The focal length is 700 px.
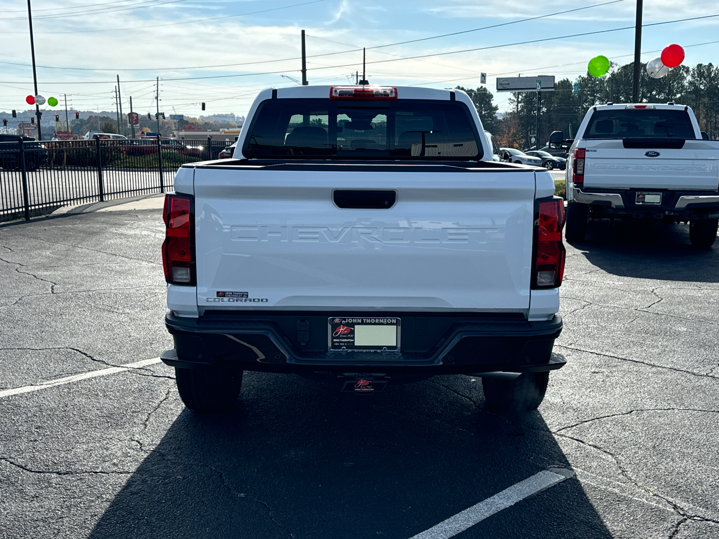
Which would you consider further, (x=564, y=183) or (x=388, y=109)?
(x=564, y=183)

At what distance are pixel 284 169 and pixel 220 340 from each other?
3.04ft

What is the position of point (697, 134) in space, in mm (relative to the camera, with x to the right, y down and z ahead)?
(5893, -2361, 12117)

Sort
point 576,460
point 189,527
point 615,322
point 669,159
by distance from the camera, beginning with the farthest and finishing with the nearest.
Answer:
point 669,159, point 615,322, point 576,460, point 189,527

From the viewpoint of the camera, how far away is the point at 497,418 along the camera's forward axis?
449 cm

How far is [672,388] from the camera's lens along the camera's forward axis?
16.5 feet

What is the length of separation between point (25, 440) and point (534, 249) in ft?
10.2

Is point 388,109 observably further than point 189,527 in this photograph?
Yes

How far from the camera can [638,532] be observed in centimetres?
315

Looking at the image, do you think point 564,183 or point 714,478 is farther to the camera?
point 564,183

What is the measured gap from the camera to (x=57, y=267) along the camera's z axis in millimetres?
9789

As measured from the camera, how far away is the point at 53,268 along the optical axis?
9.64 metres

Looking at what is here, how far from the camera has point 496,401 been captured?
14.9ft

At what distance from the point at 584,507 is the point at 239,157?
3341mm

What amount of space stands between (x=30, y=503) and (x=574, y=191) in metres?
9.73

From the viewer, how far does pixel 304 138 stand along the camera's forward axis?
206 inches

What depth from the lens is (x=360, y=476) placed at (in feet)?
12.1

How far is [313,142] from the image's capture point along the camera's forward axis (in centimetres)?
525

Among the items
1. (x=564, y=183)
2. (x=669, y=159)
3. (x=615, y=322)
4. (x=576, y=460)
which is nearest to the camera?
(x=576, y=460)

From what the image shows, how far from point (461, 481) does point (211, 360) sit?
145cm

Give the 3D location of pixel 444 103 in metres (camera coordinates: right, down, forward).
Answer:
(0.64, -1.26, 5.28)

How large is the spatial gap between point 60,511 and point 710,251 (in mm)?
10903

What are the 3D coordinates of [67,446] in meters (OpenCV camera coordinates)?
(-1.68, 1.02, 4.00)
